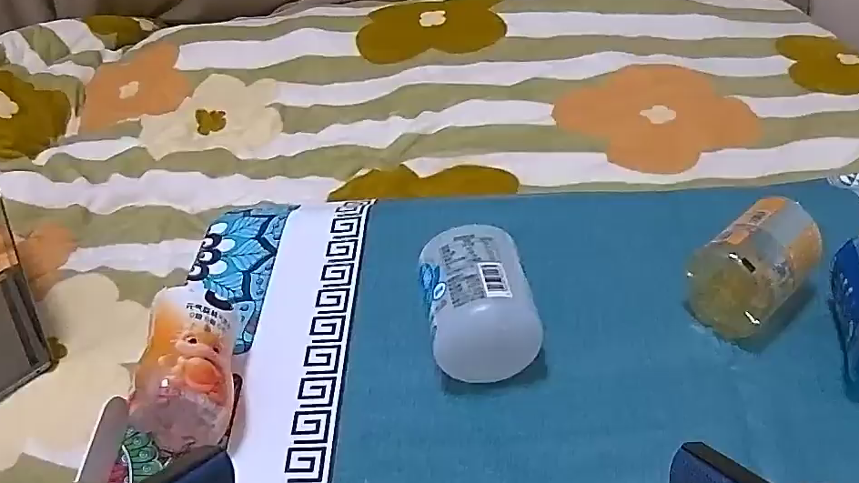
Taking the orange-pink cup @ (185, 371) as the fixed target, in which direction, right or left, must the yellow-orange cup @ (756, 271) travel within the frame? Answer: Left.
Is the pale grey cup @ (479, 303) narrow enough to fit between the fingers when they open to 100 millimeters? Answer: Yes.
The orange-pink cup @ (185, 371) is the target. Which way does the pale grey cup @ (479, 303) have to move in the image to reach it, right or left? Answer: Left.
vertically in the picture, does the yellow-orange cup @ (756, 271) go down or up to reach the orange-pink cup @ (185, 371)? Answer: Down.
